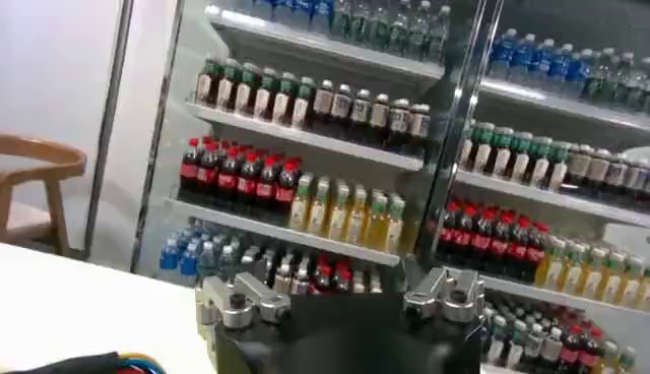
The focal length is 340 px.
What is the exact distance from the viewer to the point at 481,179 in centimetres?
121.0

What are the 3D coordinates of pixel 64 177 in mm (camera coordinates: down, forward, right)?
(-65, 1337, -1063)

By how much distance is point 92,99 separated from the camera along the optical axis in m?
1.782

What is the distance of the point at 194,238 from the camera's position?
1.333m

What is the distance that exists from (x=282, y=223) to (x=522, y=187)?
0.891 meters

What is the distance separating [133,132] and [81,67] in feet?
1.427

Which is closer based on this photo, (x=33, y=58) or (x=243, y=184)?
(x=243, y=184)

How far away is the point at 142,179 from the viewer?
5.957ft

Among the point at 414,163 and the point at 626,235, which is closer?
the point at 414,163

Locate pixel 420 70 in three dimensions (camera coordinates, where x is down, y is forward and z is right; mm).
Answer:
(-443, 1212, 333)

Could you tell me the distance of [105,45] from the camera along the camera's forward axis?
1.751 metres

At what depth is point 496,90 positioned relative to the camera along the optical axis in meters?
1.193

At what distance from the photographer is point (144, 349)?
1.183ft

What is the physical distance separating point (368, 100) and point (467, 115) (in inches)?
13.77

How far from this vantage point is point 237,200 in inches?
49.97

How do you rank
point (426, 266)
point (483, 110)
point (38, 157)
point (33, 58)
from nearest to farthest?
point (426, 266), point (483, 110), point (38, 157), point (33, 58)

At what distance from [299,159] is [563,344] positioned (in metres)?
1.267

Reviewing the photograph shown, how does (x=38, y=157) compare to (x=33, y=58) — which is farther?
(x=33, y=58)

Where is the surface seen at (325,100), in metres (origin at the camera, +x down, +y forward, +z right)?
(-0.339, 1.223, -0.013)

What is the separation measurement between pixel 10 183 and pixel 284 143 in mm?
977

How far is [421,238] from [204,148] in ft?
2.800

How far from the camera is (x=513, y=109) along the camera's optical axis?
132.3 centimetres

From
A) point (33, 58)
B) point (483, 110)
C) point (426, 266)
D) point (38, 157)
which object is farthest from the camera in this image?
point (33, 58)
